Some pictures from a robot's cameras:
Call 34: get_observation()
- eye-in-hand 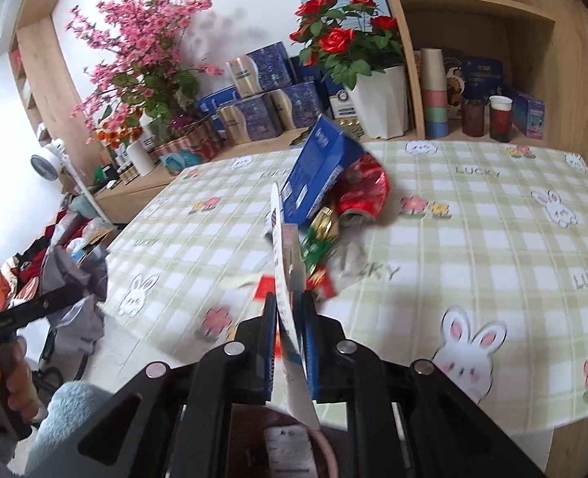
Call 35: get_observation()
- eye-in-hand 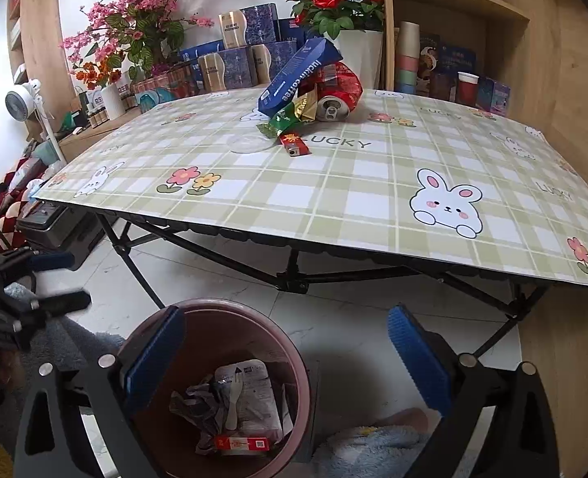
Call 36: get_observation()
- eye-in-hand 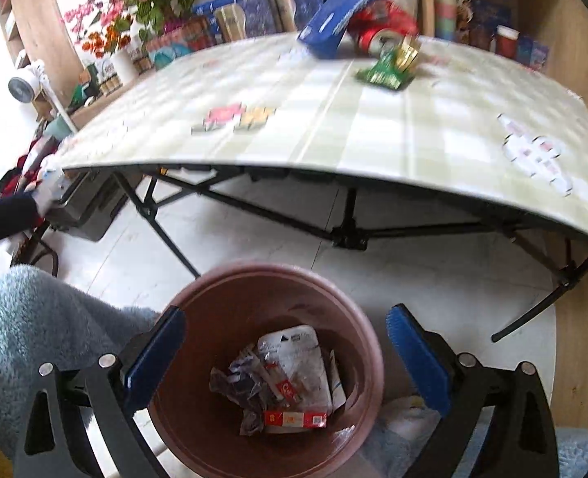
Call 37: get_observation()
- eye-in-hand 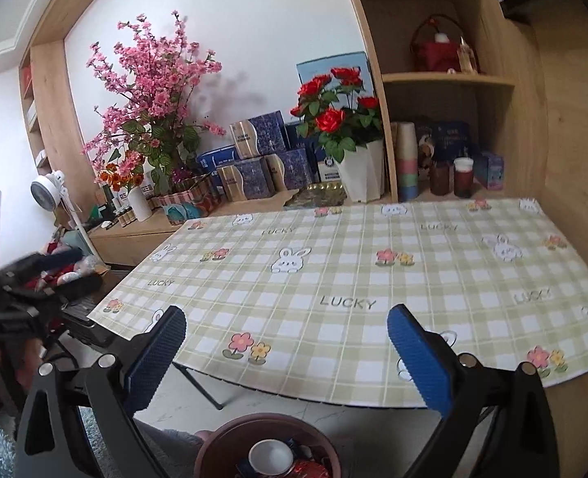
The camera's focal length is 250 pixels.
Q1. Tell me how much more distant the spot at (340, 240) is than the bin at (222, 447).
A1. 21.1 cm.

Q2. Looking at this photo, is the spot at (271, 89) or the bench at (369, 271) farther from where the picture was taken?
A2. The spot at (271, 89).

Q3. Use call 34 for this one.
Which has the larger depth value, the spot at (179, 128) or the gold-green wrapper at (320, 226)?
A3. The spot at (179, 128).

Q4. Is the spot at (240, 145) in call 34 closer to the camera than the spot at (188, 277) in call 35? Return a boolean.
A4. False

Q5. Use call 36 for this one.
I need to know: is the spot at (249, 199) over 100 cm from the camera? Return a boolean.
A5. False

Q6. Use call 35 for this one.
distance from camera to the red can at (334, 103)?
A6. 31.2 cm.

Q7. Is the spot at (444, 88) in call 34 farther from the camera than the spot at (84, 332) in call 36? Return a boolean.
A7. True

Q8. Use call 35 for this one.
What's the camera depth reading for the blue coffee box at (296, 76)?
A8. 29.9 cm.

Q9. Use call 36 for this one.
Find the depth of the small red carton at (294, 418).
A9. 29.3 cm.

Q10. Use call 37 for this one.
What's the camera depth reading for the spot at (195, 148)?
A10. 121.2 cm.

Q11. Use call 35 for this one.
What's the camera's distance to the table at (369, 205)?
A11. 20.0 cm.

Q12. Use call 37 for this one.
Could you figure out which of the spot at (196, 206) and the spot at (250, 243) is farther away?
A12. The spot at (196, 206).

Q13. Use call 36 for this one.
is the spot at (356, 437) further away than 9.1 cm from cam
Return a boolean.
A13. True

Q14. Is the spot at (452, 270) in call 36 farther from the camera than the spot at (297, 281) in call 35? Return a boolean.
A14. True

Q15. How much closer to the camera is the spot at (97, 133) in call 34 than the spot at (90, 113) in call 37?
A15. 32.8 cm.

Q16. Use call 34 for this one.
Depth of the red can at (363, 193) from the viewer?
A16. 31.5 cm.

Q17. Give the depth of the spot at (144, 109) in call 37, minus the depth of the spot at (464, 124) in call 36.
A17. 76.2 cm.

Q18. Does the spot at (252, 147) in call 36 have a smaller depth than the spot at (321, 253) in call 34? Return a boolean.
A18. True

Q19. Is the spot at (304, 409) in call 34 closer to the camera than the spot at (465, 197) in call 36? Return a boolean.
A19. True

